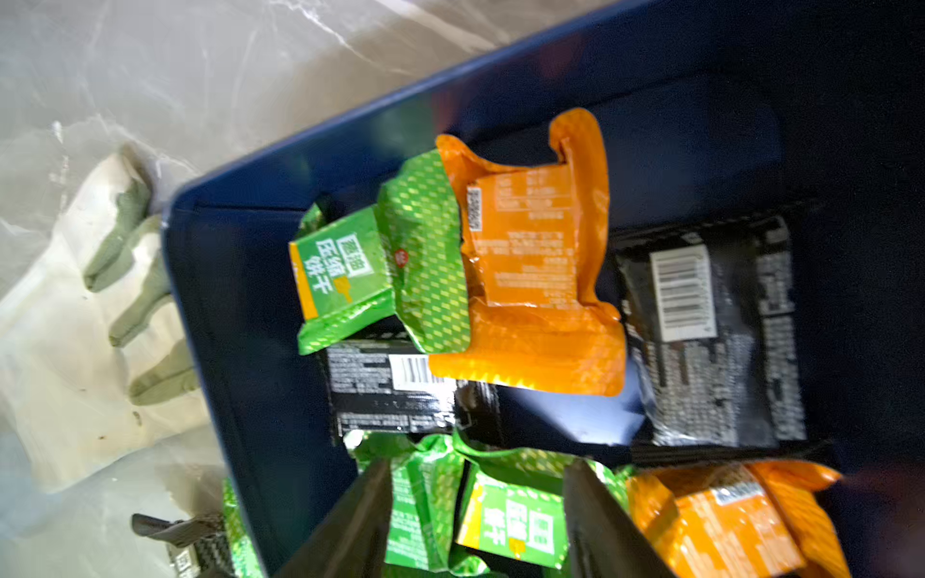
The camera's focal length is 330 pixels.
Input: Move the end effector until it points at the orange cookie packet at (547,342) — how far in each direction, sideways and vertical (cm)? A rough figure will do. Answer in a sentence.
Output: For the TCP to aim directly at the orange cookie packet at (547,342), the required in-plane correction is 3 centimetres to the right and 2 centimetres up.
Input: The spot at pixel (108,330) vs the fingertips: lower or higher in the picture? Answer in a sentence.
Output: The spot at pixel (108,330) is higher in the picture.
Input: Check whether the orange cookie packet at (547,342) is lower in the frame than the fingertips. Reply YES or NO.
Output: NO.
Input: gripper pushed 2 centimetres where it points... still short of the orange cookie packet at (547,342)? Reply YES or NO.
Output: YES
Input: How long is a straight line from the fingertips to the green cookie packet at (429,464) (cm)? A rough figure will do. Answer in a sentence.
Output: Distance from the claw tips to the green cookie packet at (429,464) is estimated at 4 centimetres.
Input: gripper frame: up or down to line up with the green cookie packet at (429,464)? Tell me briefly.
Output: You'd move down.
